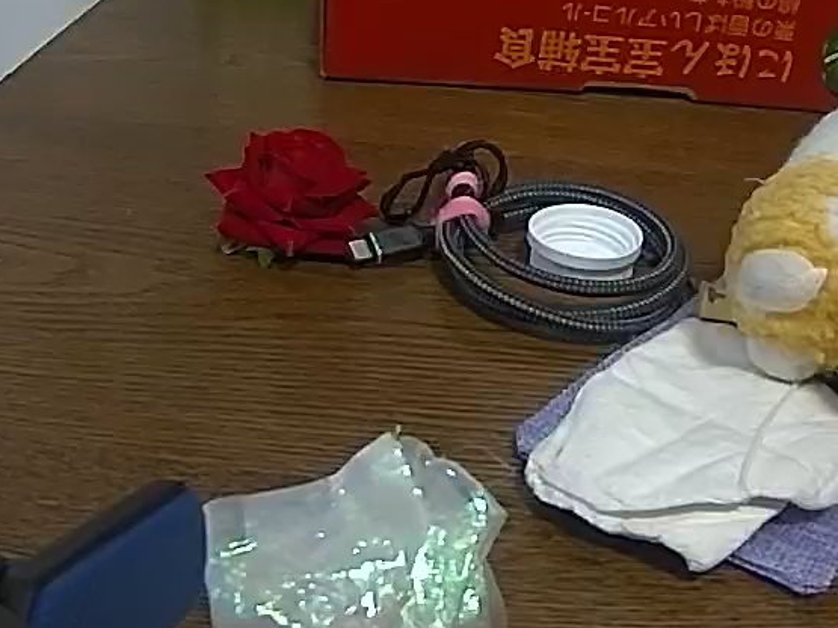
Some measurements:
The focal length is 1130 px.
Looking at this image, is the red rose at 290,197 too wide for a gripper whose fingers open to 20 millimetres? (Y/N) Y.
Which direction, right or left, would a robot push the white cloth at 686,449 to get it to the red rose at 290,197? Left.
When the red rose at 290,197 is moved to the white cloth at 686,449, is the motion up or down in the image? Down.
